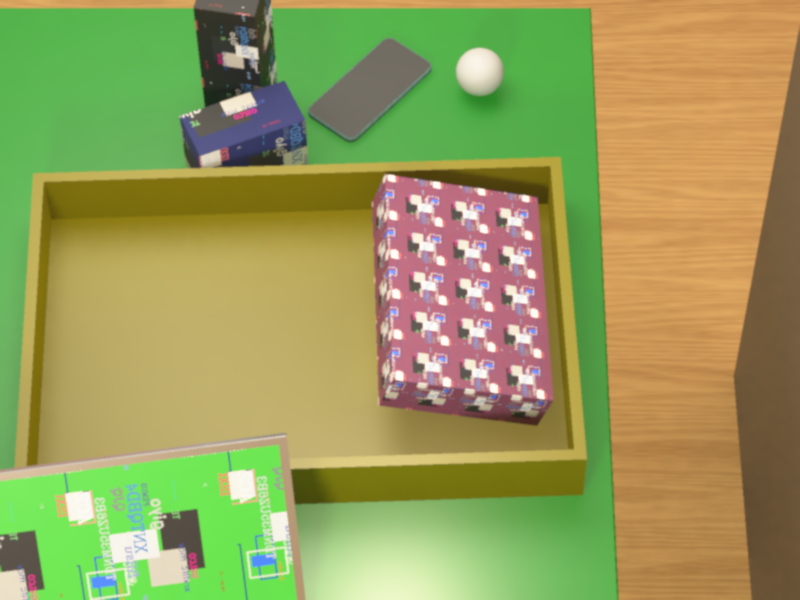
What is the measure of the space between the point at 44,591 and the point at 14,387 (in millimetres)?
309

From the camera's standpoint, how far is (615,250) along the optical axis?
3917 millimetres

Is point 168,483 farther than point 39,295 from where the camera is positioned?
No

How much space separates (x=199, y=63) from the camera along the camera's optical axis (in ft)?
9.94

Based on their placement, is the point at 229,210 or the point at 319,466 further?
the point at 229,210

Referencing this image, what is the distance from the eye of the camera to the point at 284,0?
4.21 meters

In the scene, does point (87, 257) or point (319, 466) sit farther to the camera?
point (87, 257)

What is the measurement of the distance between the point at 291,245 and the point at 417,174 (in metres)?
0.17

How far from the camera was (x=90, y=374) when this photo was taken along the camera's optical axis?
2.77 metres

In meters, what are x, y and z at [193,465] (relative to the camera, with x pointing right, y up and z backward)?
(-0.207, -0.166, -2.508)

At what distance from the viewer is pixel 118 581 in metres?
2.55

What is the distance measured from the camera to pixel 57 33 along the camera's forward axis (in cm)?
305.8

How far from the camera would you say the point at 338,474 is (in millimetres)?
2632

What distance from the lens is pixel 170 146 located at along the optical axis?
9.704 ft

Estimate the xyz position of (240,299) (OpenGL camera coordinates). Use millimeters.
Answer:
(-180, 1, -2829)

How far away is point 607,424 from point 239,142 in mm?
529

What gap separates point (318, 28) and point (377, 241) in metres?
0.39
